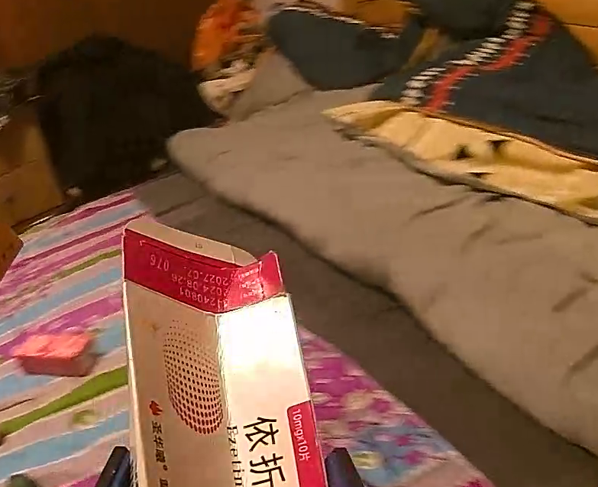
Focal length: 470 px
Q1. Is the grey quilt at (422, 262) nearer than 0.3m to the camera or not? (Y/N)
A1. N

Q2. What is the direct line distance between the spot at pixel (295, 58) and the grey quilt at (422, 262) in m? Number only.
A2. 1.063

Q3. Which sits closer to the camera, the spot at pixel (72, 403) or the spot at pixel (542, 0), in this frame?
A3. spot at pixel (72, 403)

Q4. Estimate how far from the lens the spot at pixel (212, 89) is. Answer in m. Number only.
A4. 1.706

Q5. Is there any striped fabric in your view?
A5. Yes, there is.

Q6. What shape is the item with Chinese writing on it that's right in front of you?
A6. It is a rectangular box with an open flap at the top.

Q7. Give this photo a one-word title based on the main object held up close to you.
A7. Medicine

